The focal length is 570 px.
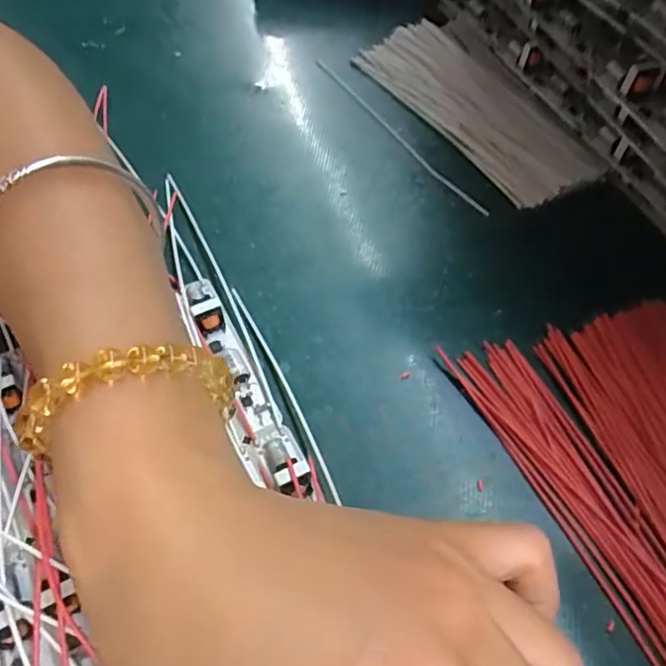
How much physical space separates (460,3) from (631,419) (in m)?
0.246

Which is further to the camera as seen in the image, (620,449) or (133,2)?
(133,2)

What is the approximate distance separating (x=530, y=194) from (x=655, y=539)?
15.1 cm

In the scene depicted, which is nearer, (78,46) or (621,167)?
(621,167)

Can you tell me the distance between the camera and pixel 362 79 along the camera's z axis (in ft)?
1.046

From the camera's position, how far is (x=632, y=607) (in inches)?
6.59

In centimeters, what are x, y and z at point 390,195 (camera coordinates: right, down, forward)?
(2.7, -6.2, 26.6)

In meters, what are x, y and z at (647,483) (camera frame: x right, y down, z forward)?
(0.105, 0.050, 0.187)

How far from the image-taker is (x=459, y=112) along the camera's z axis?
0.293 m

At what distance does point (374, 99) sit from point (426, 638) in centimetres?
27.6

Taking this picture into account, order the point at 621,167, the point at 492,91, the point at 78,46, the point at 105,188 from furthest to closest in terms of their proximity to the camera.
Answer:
1. the point at 78,46
2. the point at 492,91
3. the point at 621,167
4. the point at 105,188

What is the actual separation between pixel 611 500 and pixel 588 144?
0.535 feet

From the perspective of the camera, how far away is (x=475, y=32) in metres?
0.310

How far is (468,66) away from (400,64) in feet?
0.116

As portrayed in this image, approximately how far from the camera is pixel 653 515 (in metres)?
0.181

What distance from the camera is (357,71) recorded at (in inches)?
12.71

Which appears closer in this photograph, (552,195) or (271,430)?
(271,430)

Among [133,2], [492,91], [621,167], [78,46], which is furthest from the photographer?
[133,2]

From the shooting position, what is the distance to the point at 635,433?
196mm

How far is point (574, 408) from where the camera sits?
8.02 inches

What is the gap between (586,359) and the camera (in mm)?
212

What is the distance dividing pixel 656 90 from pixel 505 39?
9.4cm

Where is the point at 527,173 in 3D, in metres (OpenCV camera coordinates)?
(0.089, -0.072, 0.265)
